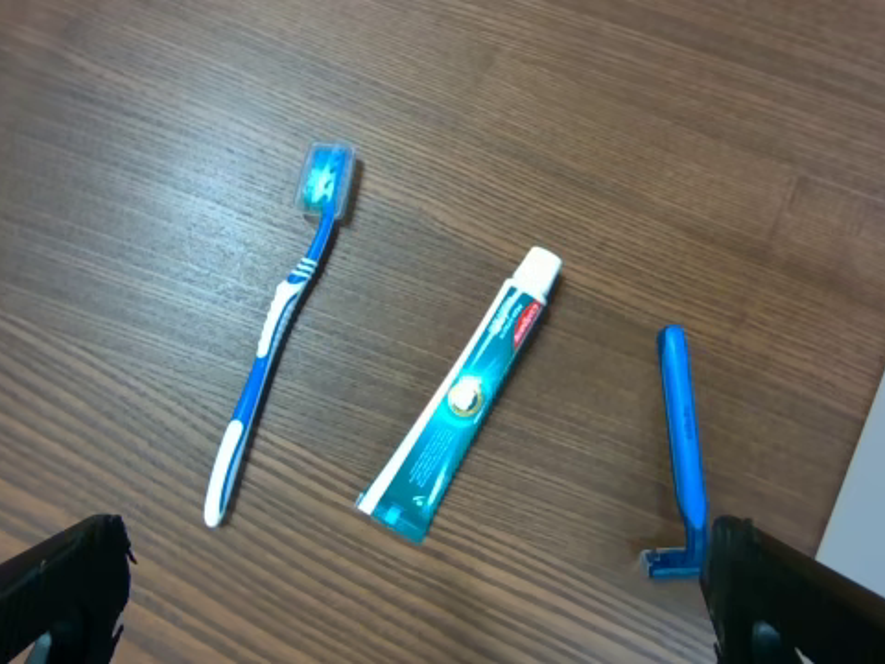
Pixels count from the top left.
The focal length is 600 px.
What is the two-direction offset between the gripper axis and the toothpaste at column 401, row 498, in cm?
Left 0.8 centimeters / down 11.4 centimeters.

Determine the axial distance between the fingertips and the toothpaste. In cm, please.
Approx. 13.9 centimeters.

